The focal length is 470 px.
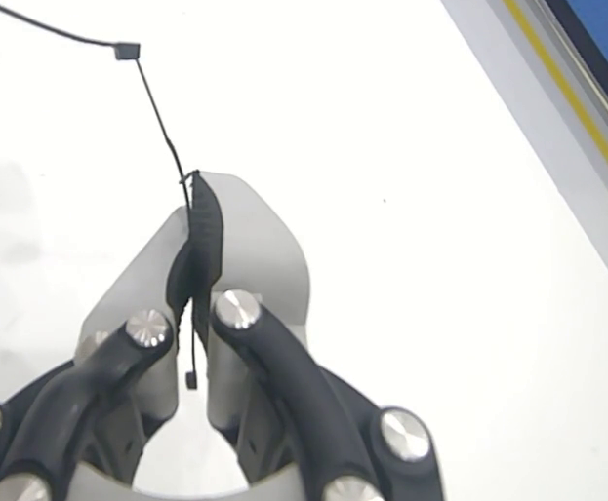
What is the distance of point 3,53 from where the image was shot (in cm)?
20.4

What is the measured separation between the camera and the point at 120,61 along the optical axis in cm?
24.5

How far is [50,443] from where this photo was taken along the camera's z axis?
0.058 m

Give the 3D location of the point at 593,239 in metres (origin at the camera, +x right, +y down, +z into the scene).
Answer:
(1.077, -0.066, 2.037)

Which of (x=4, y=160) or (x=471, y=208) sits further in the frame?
(x=471, y=208)

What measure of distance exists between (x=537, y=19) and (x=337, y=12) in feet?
8.023

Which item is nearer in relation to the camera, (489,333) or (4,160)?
(4,160)

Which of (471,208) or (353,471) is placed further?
(471,208)

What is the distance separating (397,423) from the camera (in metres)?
0.078

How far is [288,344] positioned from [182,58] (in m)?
0.255

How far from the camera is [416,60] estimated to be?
1.397 feet

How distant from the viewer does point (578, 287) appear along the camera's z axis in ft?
1.497

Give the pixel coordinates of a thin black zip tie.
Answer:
[158, 109]

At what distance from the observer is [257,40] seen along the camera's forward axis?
0.320 metres

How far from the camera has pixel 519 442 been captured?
357 mm

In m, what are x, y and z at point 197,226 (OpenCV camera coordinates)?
(-0.026, -0.006, 0.104)

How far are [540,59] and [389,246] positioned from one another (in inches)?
93.17

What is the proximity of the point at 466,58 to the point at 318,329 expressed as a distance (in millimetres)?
338
